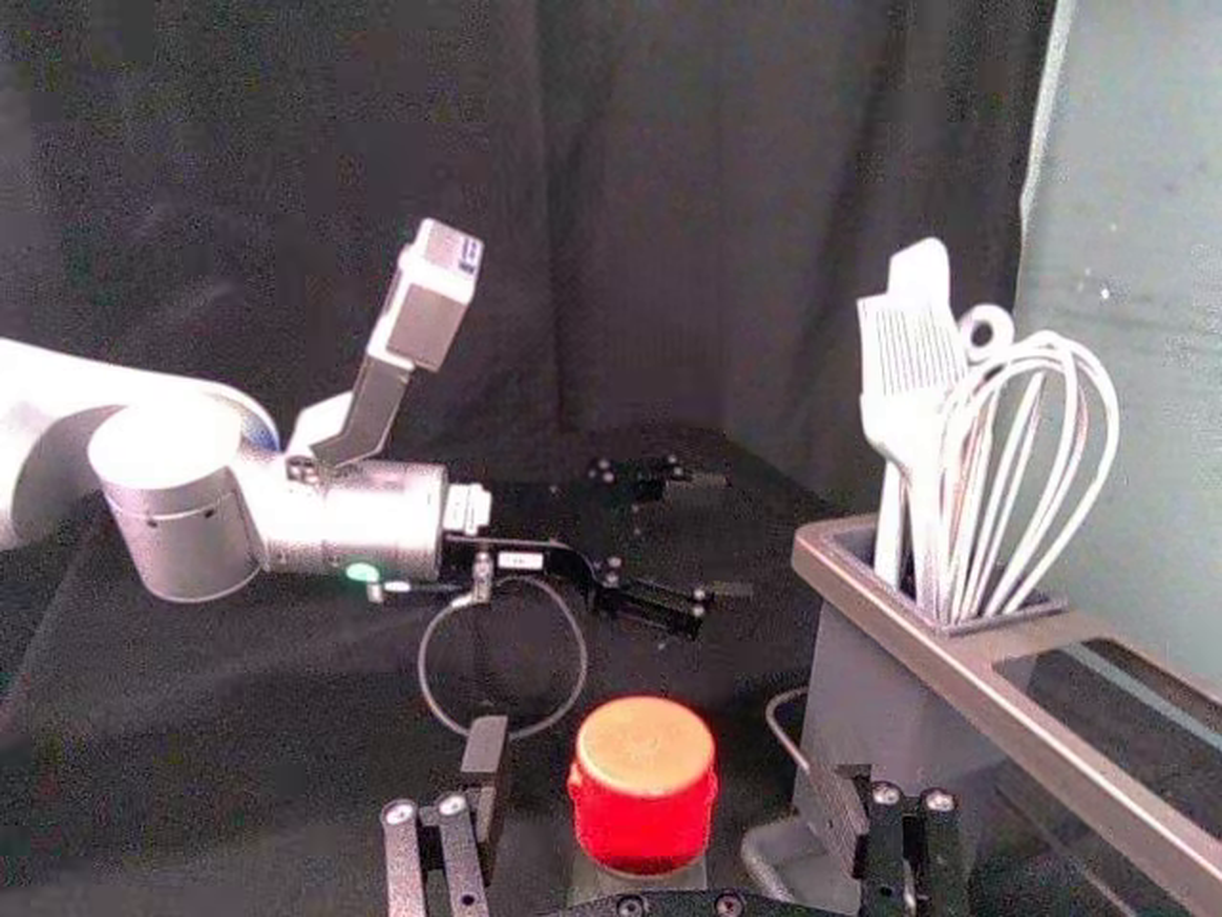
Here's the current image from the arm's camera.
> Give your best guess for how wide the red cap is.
The red cap: about 3.0cm.
